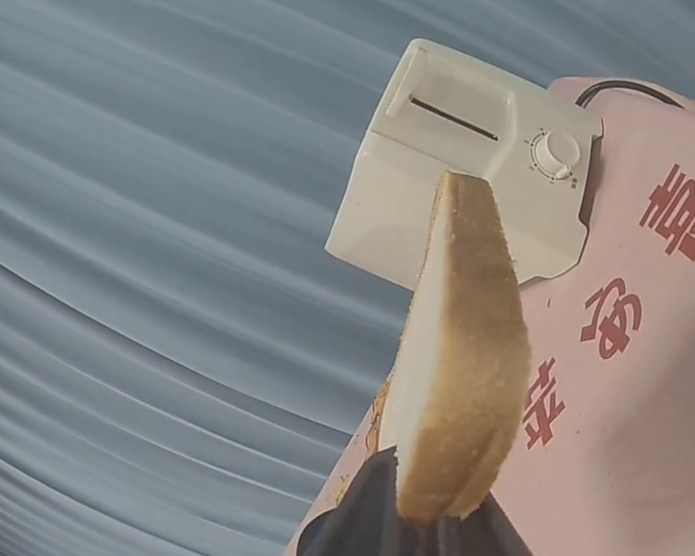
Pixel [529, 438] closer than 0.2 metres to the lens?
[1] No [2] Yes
[1]
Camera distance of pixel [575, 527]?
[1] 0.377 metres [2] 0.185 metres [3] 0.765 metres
[2]
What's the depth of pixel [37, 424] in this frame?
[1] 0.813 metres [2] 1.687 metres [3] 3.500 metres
[2]
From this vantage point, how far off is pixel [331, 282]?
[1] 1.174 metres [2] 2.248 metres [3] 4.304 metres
[1]
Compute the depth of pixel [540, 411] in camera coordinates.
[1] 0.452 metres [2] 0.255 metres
[2]
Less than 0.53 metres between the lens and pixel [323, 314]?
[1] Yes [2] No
[2]
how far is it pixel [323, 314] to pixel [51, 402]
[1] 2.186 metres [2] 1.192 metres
[2]
